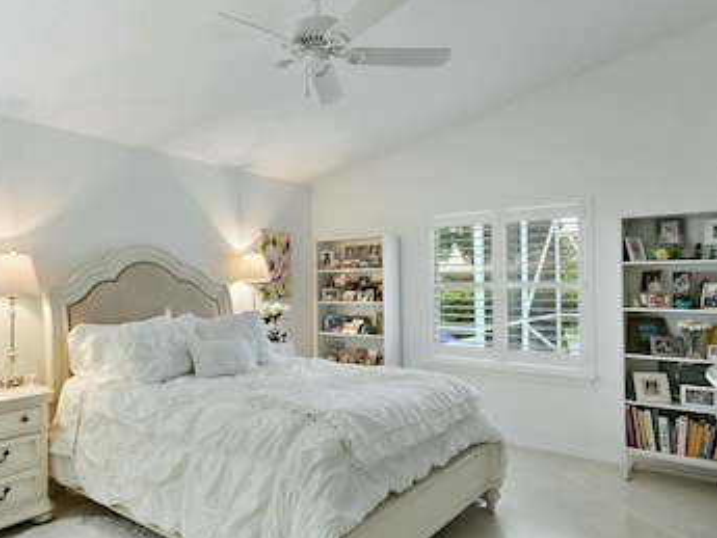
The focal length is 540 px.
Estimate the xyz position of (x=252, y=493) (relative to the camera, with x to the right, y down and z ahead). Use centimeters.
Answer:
(-47, 97, 227)

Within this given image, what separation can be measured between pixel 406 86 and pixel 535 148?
1401 millimetres

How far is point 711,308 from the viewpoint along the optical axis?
4.26 metres

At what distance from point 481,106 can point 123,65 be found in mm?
3148

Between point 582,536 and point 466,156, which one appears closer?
point 582,536

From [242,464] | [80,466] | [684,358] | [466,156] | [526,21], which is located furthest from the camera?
[466,156]

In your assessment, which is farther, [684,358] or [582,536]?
[684,358]

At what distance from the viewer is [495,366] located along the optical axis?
5118 millimetres

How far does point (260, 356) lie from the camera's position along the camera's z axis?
3900 millimetres

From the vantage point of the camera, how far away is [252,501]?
2258mm

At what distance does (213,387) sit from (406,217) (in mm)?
3103

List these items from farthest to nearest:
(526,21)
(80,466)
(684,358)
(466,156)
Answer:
(466,156)
(684,358)
(526,21)
(80,466)

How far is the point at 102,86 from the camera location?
10.3ft

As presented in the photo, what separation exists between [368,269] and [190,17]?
3.29 metres

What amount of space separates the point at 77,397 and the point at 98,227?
4.34ft

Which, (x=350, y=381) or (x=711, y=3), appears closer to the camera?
(x=350, y=381)

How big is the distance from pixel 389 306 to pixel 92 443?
10.4 feet

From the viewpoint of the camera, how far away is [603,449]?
4.70 metres

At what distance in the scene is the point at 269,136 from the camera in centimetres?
454

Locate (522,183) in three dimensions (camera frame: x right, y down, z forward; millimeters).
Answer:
(1333, -731, 5001)

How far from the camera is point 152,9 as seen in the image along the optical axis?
8.34ft

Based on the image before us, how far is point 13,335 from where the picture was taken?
320cm

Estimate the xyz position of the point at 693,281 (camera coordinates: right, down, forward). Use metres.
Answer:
(2.34, 0.09, 4.49)
